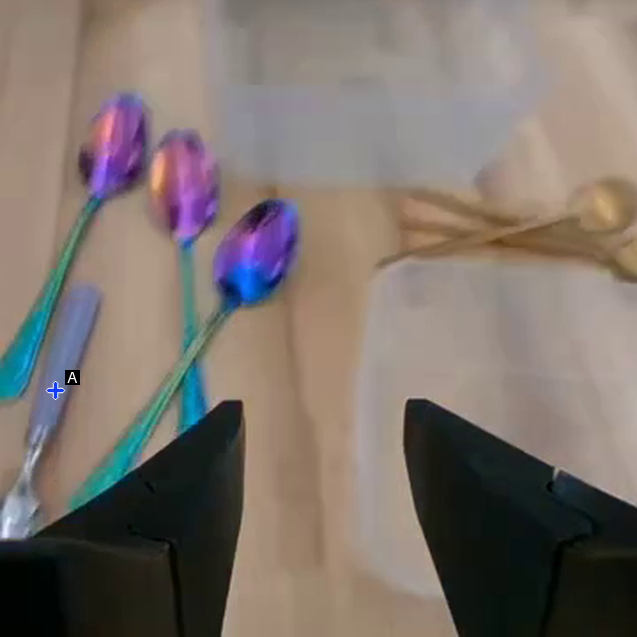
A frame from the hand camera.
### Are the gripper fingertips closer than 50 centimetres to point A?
Yes

